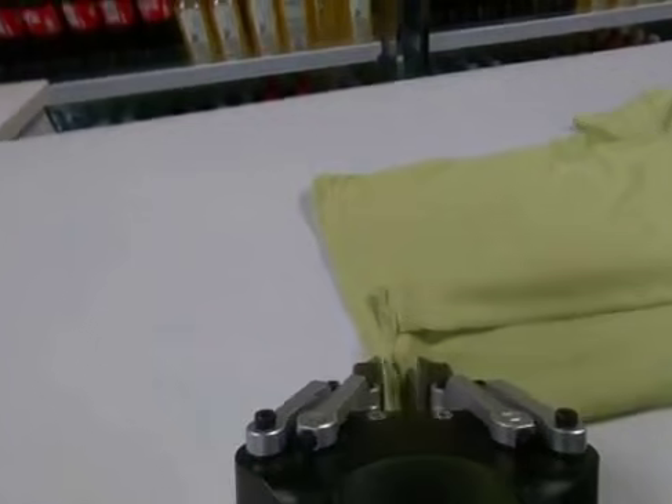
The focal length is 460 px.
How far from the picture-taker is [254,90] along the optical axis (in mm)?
1231

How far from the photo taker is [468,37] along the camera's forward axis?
1.069 meters

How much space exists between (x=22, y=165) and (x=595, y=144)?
1.970 feet

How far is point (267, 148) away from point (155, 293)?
22.4cm

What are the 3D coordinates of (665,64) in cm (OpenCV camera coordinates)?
(45.7, -26.0, 59.5)

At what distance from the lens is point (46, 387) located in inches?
10.82

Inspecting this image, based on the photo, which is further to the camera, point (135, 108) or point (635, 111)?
point (135, 108)

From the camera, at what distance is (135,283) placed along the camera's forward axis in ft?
1.114

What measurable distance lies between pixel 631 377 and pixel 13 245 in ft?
1.513

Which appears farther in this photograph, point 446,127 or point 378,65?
point 378,65

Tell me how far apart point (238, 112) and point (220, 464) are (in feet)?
1.501

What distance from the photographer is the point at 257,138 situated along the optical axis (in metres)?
0.518

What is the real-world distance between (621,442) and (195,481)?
0.671ft

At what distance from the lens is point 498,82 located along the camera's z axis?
1.942 ft

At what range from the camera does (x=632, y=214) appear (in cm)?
32.7

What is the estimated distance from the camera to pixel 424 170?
411 millimetres

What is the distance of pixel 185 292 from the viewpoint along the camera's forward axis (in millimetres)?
327

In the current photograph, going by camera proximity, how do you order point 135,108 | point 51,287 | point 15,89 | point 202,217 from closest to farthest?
point 51,287
point 202,217
point 15,89
point 135,108

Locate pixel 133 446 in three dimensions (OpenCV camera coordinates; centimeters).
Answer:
(-10.2, 9.9, 23.7)

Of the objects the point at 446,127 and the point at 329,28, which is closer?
the point at 446,127

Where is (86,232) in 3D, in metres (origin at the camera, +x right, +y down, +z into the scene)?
(-0.210, -0.016, 0.402)

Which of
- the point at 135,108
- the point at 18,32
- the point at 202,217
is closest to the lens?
the point at 202,217

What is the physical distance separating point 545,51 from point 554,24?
271 mm
